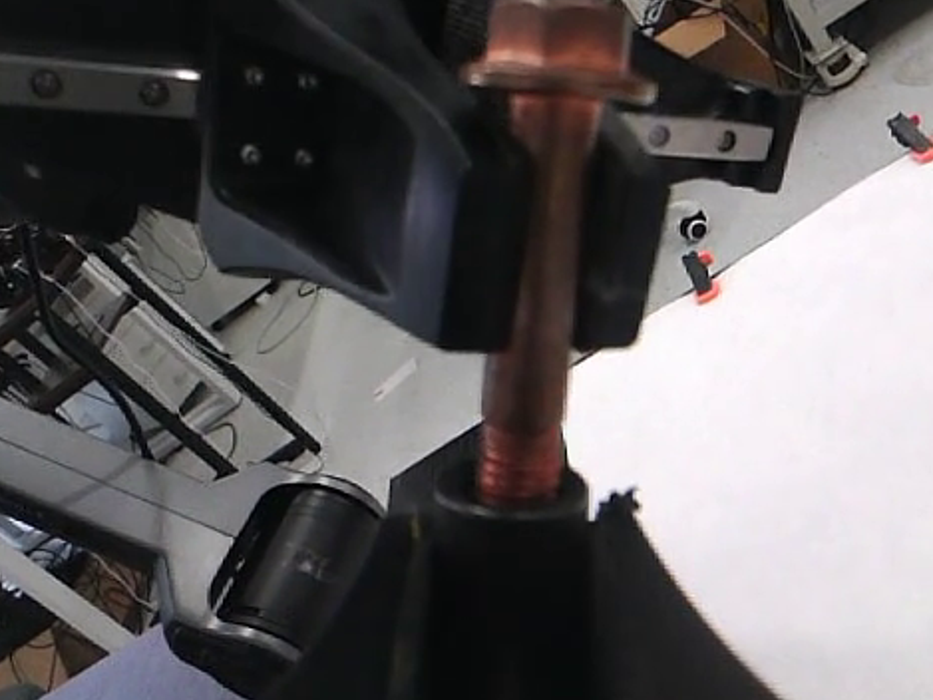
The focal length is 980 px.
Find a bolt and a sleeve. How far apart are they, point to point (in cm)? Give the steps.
Bolt: pixel (538, 249), depth ≈ 10.0 cm
Sleeve: pixel (510, 647), depth ≈ 10.1 cm
Difference across the image ≈ 4.1 cm
Depth difference = 10.1 − 10.0 = 0.1 cm
Distance = √(difference across the image² + depth difference²) = √(4.1² + 0.1²) = 4.1 cm
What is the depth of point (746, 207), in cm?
227.1
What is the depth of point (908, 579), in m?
0.436
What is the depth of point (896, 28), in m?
2.426
